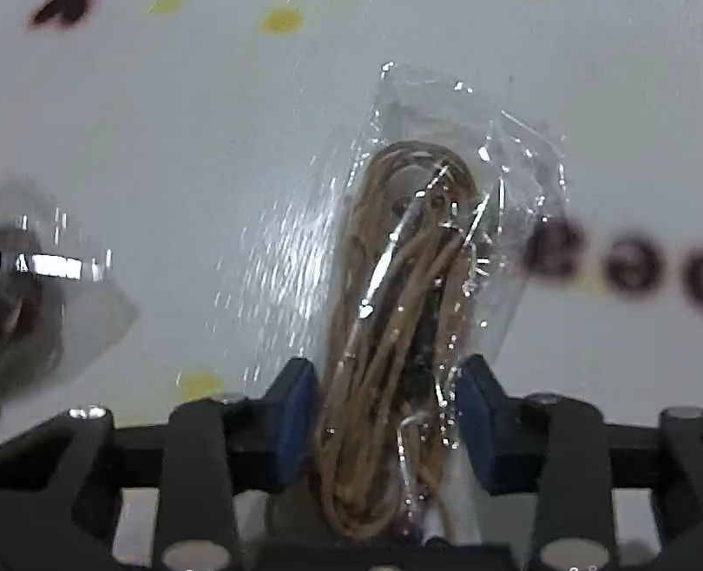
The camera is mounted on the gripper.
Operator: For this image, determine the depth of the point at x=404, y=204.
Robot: I'd estimate 6 inches.
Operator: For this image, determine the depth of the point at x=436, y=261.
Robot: I'd estimate 6 inches.
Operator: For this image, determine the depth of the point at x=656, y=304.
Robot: I'd estimate 7 inches.
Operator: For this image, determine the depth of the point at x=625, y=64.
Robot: I'd estimate 8 inches.
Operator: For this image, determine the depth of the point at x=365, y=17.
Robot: I'd estimate 9 inches.
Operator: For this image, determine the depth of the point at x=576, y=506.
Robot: I'd estimate 3 inches.
